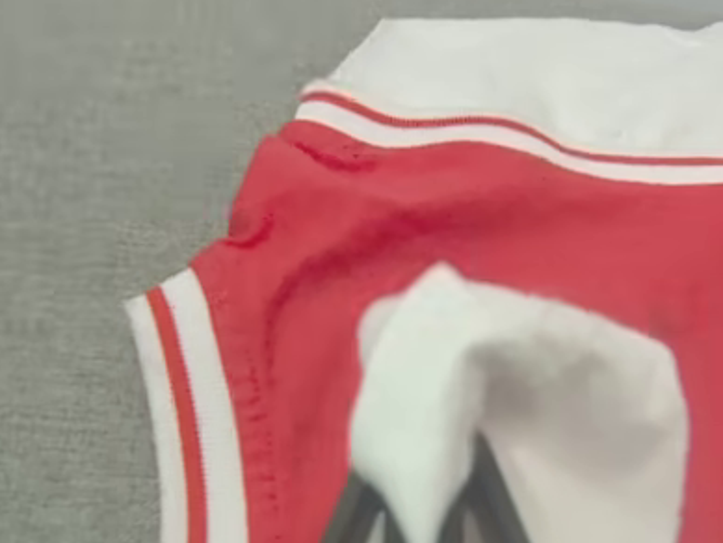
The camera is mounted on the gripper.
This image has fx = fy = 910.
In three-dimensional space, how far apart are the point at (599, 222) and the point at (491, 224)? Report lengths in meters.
0.03 m
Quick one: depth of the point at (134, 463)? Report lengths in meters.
0.17 m
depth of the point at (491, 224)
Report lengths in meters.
0.22 m
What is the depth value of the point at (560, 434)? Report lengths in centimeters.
10 cm
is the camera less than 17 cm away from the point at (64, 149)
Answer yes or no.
No
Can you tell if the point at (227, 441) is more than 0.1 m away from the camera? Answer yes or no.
Yes
